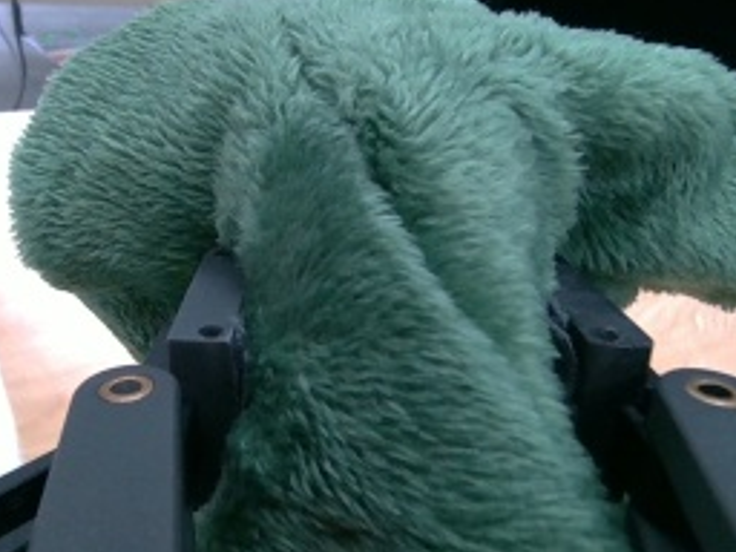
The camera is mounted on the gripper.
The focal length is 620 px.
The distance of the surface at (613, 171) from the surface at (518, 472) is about 0.051 m.
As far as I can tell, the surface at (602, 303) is 0.090 m from the camera.
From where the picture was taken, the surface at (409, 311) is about 0.074 m away.
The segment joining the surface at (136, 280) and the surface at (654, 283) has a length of 0.087 m.
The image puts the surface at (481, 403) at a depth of 0.070 m.
